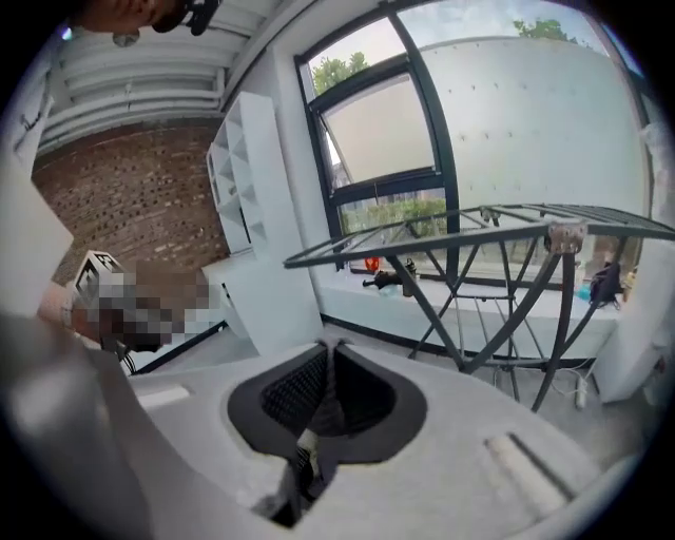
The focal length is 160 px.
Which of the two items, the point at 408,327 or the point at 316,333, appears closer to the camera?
the point at 408,327

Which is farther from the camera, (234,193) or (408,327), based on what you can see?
(234,193)

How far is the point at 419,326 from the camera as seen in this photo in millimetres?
880

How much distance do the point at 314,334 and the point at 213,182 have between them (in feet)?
5.875

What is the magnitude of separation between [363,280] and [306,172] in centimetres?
95.4

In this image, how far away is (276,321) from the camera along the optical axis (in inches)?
39.85

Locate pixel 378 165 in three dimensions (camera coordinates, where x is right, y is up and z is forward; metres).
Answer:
(0.372, 0.856, 1.156)

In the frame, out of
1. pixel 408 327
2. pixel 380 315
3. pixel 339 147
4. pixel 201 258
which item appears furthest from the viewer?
pixel 201 258

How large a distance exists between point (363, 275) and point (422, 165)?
0.978 meters

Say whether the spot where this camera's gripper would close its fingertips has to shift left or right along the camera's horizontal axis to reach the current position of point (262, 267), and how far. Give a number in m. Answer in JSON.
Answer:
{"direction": "left", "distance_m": 0.418}

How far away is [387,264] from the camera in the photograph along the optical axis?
4.228 feet

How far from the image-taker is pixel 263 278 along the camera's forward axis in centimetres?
92.3

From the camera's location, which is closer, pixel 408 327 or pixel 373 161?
pixel 408 327

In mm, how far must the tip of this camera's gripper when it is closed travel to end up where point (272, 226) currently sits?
975

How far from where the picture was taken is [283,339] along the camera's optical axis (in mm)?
1052

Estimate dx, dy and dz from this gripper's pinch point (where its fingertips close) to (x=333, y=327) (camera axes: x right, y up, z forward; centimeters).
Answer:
(1.5, -46.8, 126.9)

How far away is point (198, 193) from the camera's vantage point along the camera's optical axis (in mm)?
1332

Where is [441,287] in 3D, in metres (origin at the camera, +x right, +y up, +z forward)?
(0.695, -0.118, 0.907)

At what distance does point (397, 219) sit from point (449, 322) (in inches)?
31.20

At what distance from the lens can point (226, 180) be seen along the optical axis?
1224 millimetres

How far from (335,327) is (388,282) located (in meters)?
0.645

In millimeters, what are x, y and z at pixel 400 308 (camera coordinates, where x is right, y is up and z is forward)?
(413, -243, 924)

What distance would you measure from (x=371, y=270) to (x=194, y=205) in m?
1.918

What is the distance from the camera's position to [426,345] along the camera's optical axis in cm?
89.5

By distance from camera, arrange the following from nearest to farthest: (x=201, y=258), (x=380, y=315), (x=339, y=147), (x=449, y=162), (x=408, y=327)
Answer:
(x=449, y=162) → (x=408, y=327) → (x=380, y=315) → (x=339, y=147) → (x=201, y=258)

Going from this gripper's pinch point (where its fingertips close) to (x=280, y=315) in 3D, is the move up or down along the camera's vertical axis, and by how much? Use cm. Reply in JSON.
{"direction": "down", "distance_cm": 26.3}

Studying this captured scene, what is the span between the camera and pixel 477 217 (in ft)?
2.492
